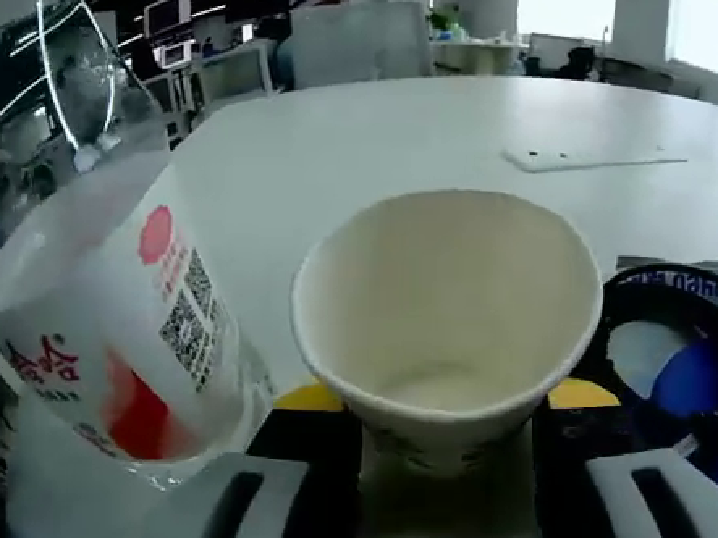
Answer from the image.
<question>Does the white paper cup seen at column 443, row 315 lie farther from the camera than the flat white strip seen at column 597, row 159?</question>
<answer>no</answer>
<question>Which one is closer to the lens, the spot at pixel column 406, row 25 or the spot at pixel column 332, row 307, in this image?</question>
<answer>the spot at pixel column 332, row 307</answer>
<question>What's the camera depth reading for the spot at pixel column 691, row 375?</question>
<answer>around 0.091 meters</answer>
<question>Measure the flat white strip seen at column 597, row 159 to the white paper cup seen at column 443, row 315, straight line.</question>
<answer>around 0.320 meters</answer>
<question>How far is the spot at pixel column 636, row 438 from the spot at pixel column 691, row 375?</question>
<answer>around 0.087 meters</answer>
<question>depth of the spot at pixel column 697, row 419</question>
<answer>around 0.065 meters</answer>
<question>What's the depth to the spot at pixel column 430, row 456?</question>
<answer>around 0.081 meters</answer>
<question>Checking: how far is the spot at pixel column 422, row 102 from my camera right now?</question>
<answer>around 0.515 meters</answer>
